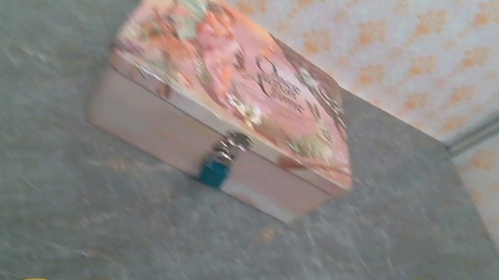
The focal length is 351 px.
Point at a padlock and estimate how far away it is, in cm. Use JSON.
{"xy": [217, 171], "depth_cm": 31.3}
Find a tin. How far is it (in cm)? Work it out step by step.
Location: (234, 68)
Opposite edges: (116, 35), (350, 161)
Apparent size = √((350 - 116)² + (161 - 35)²) = 266 px
Real size ≈ 24.3 cm
Depth = focal length · real size / apparent size = 351 · 24.3 / 266 = 32.1 cm
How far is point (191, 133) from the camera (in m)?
0.298
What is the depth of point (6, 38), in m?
0.312
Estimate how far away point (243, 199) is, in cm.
36.1
